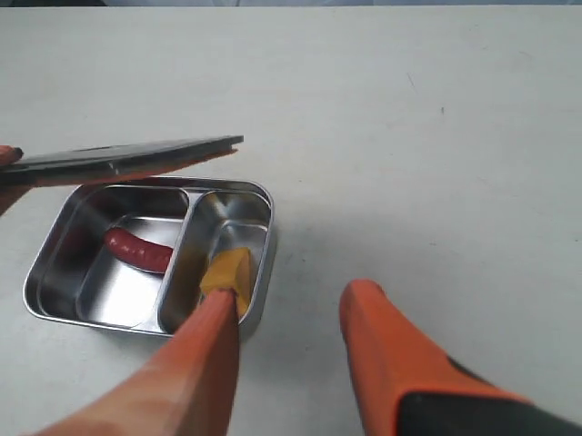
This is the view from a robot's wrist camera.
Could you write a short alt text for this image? Orange gripper fingers reach over a pale table beside an open, divided metal container with food-like items inside.
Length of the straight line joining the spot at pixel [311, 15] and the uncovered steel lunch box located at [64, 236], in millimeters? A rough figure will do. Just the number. 436
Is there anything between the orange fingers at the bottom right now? No, the orange fingers are apart and don't appear to be gripping anything.
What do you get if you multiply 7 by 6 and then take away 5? You get 37, because 7 times 6 is 42 and 42 minus 5 is 37.
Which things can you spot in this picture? A divided metal container, a red sausage-shaped item, a yellow chunky item, a flat grey panel, orange gripper fingers and a pale tabletop.
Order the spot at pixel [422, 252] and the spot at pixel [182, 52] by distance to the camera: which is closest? spot at pixel [422, 252]
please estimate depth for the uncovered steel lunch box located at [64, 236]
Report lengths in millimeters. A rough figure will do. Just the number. 433
